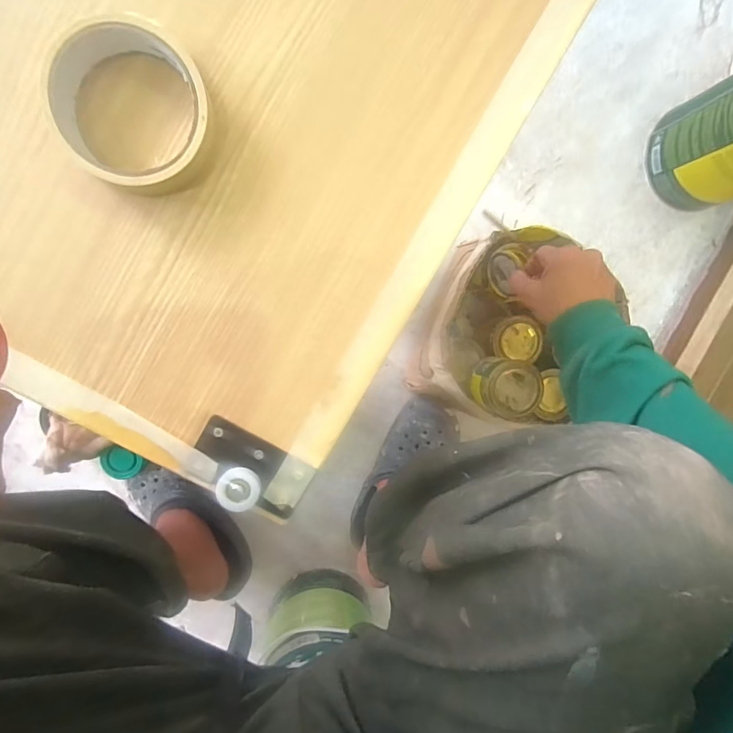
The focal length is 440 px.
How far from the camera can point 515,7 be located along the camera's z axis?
0.30 metres

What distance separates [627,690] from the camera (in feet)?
0.65

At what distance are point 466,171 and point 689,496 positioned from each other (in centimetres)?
23.2

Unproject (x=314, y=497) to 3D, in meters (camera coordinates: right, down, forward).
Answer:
(-0.083, 0.207, 0.681)

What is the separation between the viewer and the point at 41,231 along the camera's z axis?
0.28 meters

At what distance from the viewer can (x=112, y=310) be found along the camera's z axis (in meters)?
0.29

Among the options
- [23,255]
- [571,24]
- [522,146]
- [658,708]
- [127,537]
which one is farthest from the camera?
[522,146]

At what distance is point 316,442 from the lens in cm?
31.2

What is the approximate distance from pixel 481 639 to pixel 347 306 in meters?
0.22

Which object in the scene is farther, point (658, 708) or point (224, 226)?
point (224, 226)

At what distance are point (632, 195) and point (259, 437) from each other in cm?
70.9

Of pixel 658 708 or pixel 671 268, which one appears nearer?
pixel 658 708

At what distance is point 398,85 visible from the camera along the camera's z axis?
295 millimetres

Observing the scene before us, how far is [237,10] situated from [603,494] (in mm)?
352

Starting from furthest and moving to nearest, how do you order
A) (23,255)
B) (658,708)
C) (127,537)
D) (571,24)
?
1. (127,537)
2. (571,24)
3. (23,255)
4. (658,708)

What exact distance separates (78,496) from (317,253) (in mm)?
354

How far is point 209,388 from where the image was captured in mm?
301

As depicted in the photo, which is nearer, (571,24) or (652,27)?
(571,24)

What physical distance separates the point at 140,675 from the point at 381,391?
0.46 m

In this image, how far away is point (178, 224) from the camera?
291 millimetres

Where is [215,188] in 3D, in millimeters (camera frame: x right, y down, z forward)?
(-100, -117, 290)

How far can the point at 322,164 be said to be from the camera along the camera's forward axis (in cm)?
29.2

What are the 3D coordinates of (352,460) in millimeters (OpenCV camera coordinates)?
(-24, 148, 686)
